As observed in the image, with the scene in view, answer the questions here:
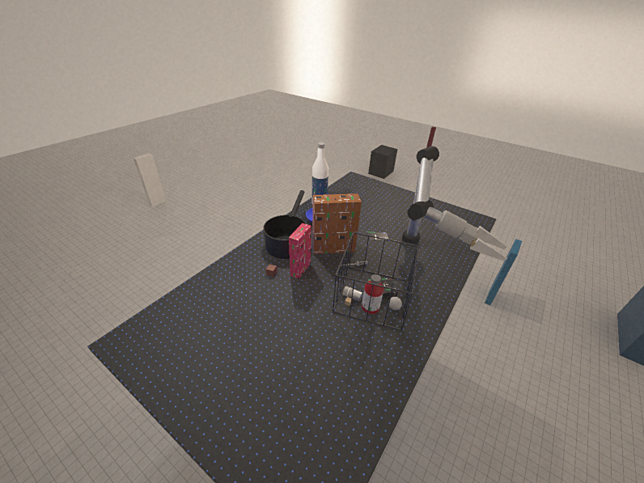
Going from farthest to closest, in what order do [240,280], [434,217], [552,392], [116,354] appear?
[552,392], [240,280], [434,217], [116,354]

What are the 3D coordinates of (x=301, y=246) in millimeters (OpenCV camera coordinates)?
(-71, 17, 1082)

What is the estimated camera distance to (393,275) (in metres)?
1.16

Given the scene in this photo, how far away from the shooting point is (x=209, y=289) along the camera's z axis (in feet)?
3.60

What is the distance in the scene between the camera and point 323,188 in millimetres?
1485

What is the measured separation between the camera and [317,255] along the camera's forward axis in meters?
1.26

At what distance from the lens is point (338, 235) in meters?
1.22

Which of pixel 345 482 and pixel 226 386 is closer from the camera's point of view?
pixel 345 482

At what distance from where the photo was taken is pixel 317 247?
48.87 inches

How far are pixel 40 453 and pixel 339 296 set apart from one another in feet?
5.08

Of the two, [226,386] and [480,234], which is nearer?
[226,386]

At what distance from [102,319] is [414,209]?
2009 mm

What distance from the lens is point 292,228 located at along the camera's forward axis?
134.1cm

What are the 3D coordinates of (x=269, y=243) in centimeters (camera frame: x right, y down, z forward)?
(-19.9, 0.6, 120.8)

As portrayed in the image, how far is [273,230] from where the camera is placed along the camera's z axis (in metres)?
1.32

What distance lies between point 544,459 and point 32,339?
2.78 metres

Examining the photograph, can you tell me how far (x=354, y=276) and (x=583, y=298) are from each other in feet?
6.84

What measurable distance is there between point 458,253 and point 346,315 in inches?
22.87

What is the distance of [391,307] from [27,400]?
6.174 ft

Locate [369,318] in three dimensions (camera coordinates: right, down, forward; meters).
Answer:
(0.152, 0.247, 1.021)

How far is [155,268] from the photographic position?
2.37m

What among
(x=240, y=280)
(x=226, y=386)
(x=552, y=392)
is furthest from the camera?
(x=552, y=392)
